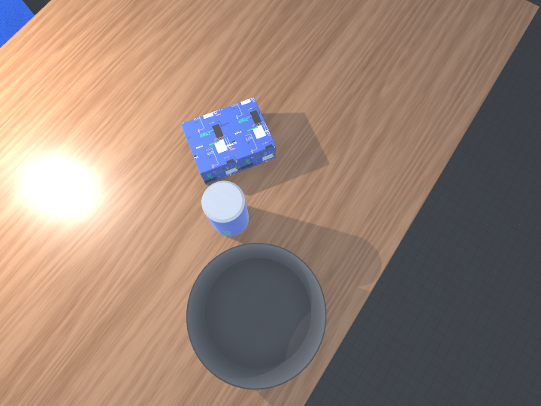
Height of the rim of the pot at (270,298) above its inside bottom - 3.6in
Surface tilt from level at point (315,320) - 81°
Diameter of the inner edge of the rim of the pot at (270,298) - 7.9in
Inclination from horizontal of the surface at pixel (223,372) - 86°
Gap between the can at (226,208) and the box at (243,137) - 1.8in
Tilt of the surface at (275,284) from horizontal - 0°
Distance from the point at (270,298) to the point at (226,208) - 7.4in
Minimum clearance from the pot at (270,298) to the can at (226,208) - 1.3in
